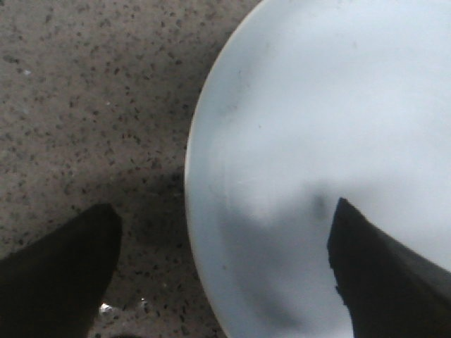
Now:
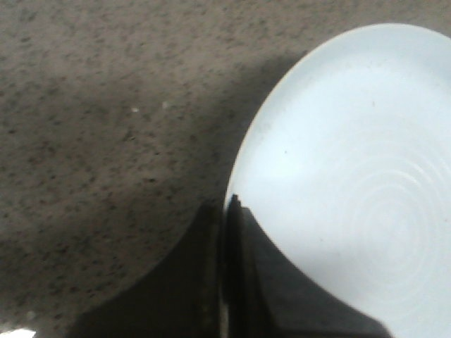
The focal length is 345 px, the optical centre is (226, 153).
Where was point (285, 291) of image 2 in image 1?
on the gripper
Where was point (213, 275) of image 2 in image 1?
on the gripper
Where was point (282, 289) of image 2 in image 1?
on the gripper
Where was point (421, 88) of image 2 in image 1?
out of view
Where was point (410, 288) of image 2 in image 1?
out of view
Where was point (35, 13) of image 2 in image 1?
out of view
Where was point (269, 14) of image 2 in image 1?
out of view
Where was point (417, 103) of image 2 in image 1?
out of view
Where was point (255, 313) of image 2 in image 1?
on the gripper
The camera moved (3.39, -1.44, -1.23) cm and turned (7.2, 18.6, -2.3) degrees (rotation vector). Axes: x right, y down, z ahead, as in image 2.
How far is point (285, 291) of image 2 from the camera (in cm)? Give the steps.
In image 1: it moves with the camera, so can't triangulate
Depth by eye ≈ 7.0 cm
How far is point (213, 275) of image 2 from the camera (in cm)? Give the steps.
In image 1: it moves with the camera, so can't triangulate
Depth by eye ≈ 7.5 cm
